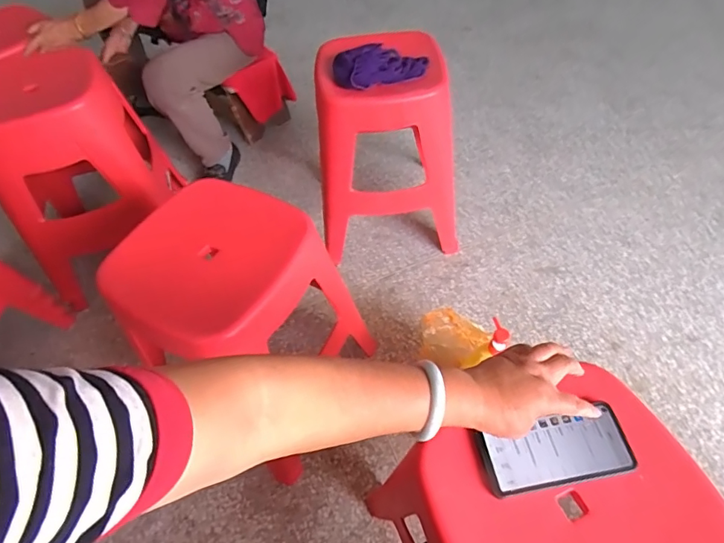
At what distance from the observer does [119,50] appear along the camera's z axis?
139.8 cm

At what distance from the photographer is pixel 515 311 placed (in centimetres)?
115.0

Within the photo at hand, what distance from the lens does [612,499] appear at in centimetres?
48.8

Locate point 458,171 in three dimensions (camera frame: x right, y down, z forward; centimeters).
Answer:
(29.7, -30.8, 141.9)

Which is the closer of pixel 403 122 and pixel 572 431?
pixel 572 431

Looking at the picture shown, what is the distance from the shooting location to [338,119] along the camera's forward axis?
3.109ft

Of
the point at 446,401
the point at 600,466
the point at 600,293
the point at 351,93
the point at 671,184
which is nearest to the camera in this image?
the point at 446,401

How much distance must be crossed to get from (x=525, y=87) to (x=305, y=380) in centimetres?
172.3

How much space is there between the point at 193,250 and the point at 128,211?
457 millimetres

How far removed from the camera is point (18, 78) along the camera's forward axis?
1146mm

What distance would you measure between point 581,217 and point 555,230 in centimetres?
9.4

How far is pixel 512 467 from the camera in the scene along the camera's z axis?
0.50 m

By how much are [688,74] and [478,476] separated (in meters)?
1.86

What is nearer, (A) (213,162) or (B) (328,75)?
(B) (328,75)

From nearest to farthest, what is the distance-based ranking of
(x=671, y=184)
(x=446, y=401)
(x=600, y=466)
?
(x=446, y=401) < (x=600, y=466) < (x=671, y=184)

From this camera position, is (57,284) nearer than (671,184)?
Yes

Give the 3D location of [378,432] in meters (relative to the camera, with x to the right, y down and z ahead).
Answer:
(0.015, 0.143, 0.410)

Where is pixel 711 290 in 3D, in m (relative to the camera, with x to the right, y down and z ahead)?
(0.859, 0.047, 1.132)

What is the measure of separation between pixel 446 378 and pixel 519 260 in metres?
0.87

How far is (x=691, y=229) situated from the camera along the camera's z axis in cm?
123.9

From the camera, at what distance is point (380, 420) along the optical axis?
15.74 inches

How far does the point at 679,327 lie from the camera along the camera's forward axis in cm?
108.6

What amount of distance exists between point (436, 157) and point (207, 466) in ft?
2.94
